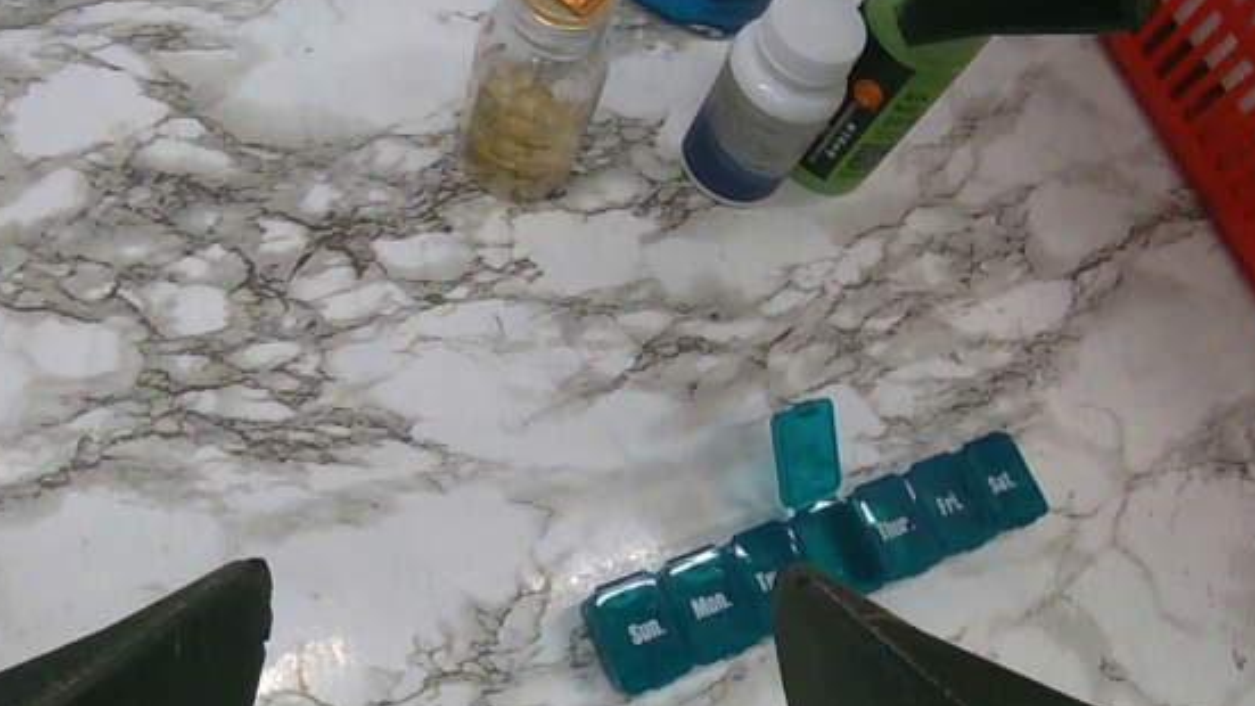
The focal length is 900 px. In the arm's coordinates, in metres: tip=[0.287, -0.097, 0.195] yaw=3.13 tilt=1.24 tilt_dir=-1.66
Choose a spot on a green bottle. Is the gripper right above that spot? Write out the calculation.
Green bottle: pixel (898, 80)
Spot straight below the gripper: (432, 699)
Gap right in the picture ~ 0.165 m
Gap up in the picture ~ 0.233 m
Picture right, in the arm's axes = (cos(yaw), sin(yaw)) = (cos(3.13), sin(3.13)) = (-1.000, 0.012)
Picture up, in the arm's axes = (-sin(yaw), cos(yaw)) = (-0.012, -1.000)
Move = gap right * picture right + gap up * picture up = 0.165 * (-1.000, 0.012) + 0.233 * (-0.012, -1.000) = (-0.168, -0.231) m
Goal = tip + move = (0.287, -0.097) + (-0.168, -0.231) = (0.119, -0.328) m
Length of the move = sqrt((-0.168)**2 + (-0.231)**2) = 0.286 m
Lined up (within 0.02 m)? 0.286 >= 0.02, so no
